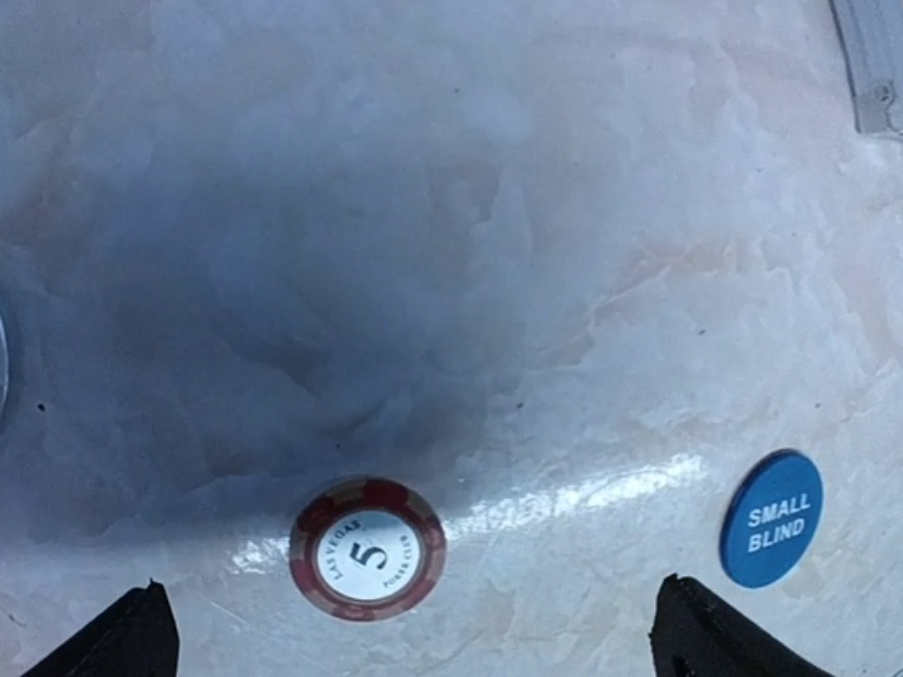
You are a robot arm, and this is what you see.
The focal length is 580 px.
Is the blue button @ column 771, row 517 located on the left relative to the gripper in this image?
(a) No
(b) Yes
(a) No
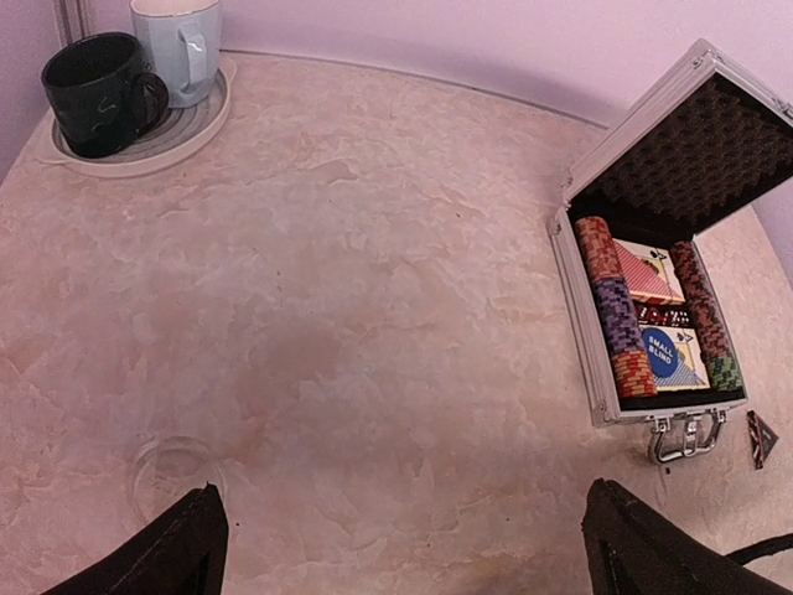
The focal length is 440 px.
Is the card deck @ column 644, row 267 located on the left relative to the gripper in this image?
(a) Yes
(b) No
(b) No
